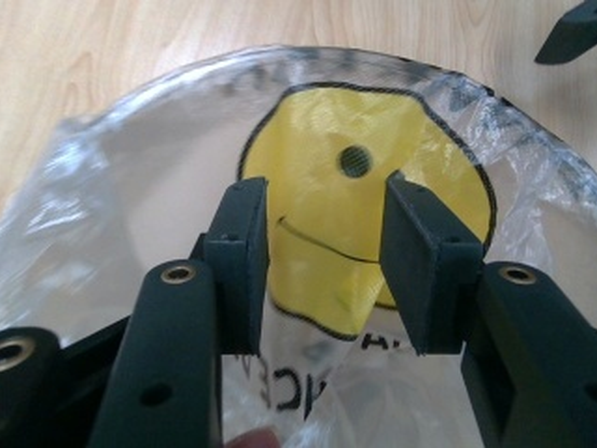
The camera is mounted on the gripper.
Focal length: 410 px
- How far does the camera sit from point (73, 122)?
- 26.7 cm
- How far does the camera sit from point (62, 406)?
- 6.2 cm
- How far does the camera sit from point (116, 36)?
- 28.8 cm
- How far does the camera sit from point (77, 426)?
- 6.3 cm
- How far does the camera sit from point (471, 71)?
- 29.9 cm
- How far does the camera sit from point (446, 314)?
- 7.9 cm
